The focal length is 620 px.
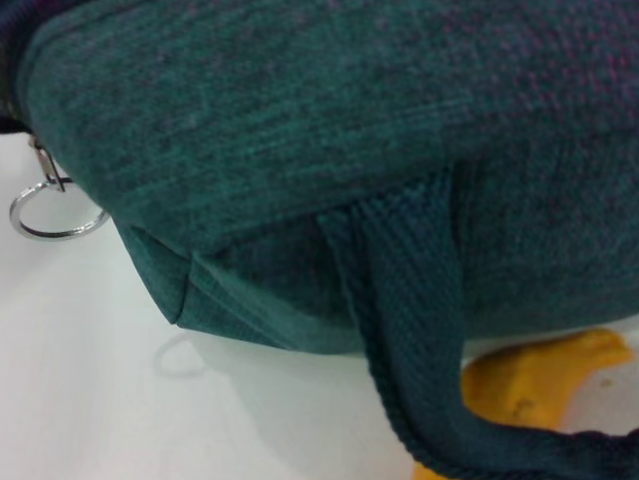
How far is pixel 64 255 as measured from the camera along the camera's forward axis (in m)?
0.266

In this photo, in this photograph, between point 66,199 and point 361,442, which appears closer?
point 361,442

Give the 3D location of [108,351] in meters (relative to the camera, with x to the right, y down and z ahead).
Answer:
(-0.083, 0.044, 0.246)

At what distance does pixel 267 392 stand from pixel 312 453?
0.091 ft

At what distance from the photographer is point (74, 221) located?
0.272m

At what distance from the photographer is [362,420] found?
22.8cm

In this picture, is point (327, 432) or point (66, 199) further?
point (66, 199)

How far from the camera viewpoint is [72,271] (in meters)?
0.262

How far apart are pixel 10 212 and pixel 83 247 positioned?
0.037m

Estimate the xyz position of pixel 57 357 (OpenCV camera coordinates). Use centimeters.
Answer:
(-10.3, 4.6, 24.7)

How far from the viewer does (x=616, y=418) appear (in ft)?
0.702

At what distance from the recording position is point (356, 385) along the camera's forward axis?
233mm

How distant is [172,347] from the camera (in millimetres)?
245

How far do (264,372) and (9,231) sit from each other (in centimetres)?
13.0

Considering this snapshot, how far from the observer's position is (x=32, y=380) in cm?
24.4

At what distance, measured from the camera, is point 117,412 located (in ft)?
0.775

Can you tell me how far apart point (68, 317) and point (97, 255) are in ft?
0.092

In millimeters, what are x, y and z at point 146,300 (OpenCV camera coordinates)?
(-70, 25, 255)

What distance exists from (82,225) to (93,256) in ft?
0.054

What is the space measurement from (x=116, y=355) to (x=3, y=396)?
0.147 feet
